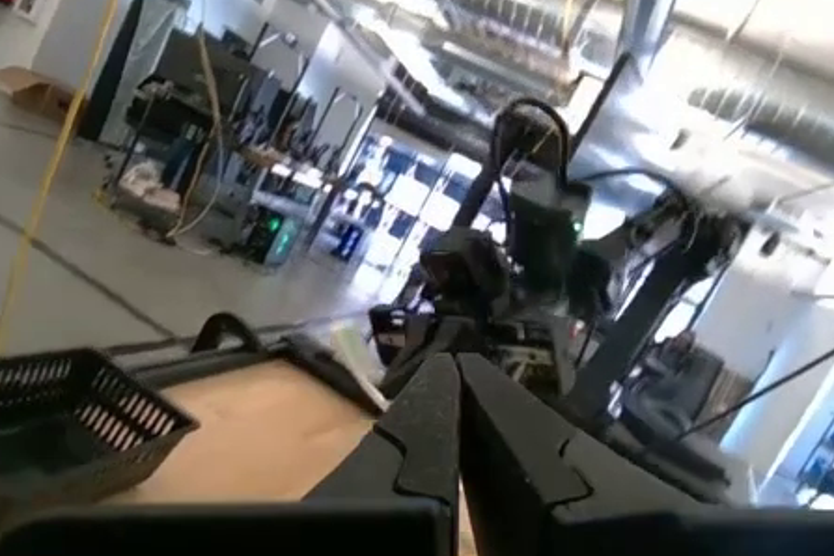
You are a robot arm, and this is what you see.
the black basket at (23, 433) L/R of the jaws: left
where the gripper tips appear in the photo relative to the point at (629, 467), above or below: above
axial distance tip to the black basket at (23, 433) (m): 0.24
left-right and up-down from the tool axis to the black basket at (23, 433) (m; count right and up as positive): [-0.26, -0.18]
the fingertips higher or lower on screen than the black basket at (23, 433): higher
